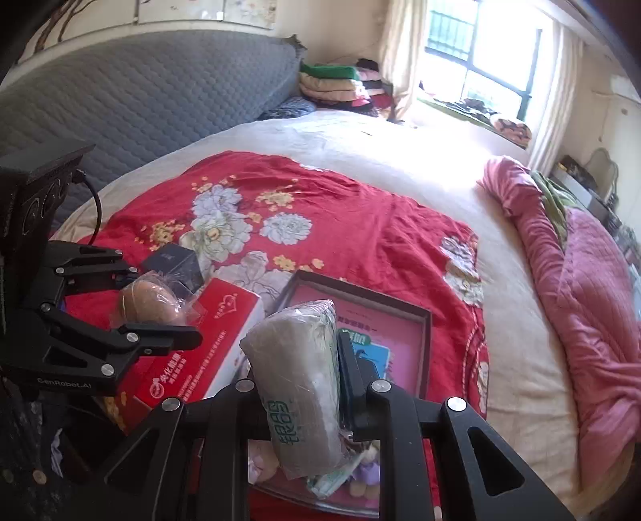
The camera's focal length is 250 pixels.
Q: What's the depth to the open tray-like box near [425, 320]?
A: The open tray-like box near [425, 320] sits 360 millimetres from the camera.
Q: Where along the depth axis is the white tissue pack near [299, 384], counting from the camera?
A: The white tissue pack near [299, 384] has a depth from the camera of 61 millimetres.
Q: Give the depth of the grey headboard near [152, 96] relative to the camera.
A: The image puts the grey headboard near [152, 96] at a depth of 611 millimetres.
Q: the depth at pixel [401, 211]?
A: In camera coordinates, pixel [401, 211] has a depth of 577 millimetres.
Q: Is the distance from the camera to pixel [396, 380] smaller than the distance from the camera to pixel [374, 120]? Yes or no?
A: Yes.
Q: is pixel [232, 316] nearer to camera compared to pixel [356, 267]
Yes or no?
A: Yes.
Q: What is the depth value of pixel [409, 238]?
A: The camera's distance to pixel [409, 238] comes out to 505 millimetres.
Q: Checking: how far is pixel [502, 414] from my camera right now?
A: In camera coordinates, pixel [502, 414] has a depth of 256 millimetres.
